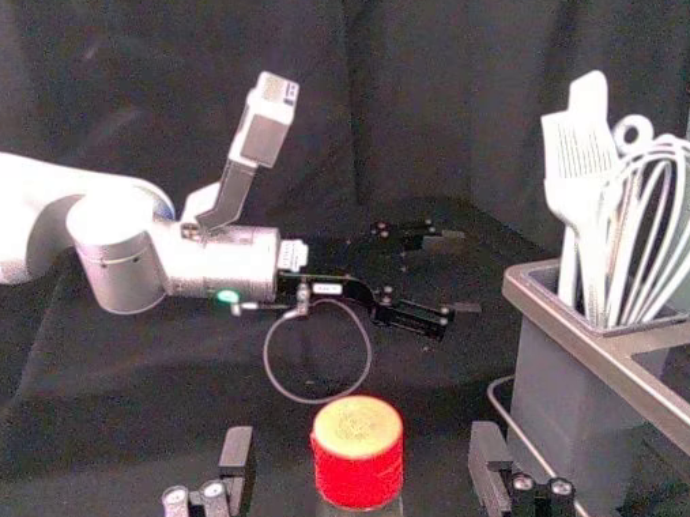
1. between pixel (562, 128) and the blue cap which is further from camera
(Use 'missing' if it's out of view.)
missing
